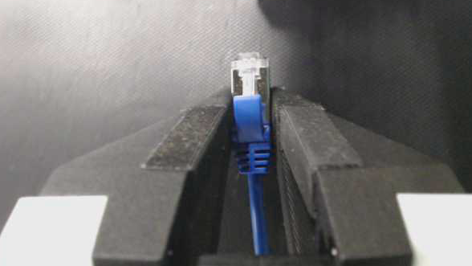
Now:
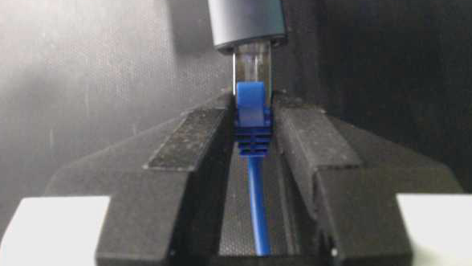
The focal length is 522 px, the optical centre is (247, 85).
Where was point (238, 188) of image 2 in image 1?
hidden
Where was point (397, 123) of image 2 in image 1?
[434, 50]
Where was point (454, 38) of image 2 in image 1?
out of view
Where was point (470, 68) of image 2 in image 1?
out of view
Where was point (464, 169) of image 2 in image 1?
out of view
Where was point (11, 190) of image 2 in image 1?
out of view
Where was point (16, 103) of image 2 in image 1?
out of view
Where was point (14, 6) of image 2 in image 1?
out of view
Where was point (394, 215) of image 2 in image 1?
on the gripper
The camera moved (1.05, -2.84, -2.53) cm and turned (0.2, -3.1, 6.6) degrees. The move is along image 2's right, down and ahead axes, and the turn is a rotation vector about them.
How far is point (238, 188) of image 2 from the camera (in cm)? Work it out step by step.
Same point in image 1: hidden, so can't triangulate
Depth by eye ≈ 17.6 cm
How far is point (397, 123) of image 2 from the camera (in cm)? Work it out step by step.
Same point in image 1: (434, 50)
Lens distortion: small
Corrected for the turn = (434, 50) rotated by (-0.2, 3.1, -6.6) degrees = (461, 28)
Parallax in y = 28 − 123 = -95 px
Pixels from centre = 28 − 85 = -57 px
Depth = (focal length × move down − pixels from centre × move ahead) / parallax = (522 × (-2.84) − (-57) × (-2.53)) / (-95) = (-1482.48 − 144.21) / (-95) = -1626.69 / (-95) = 17.1 cm
